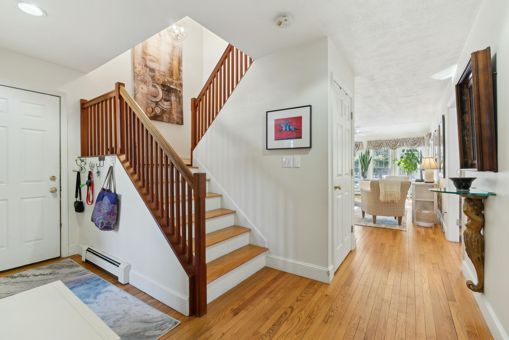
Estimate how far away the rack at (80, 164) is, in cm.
288.6
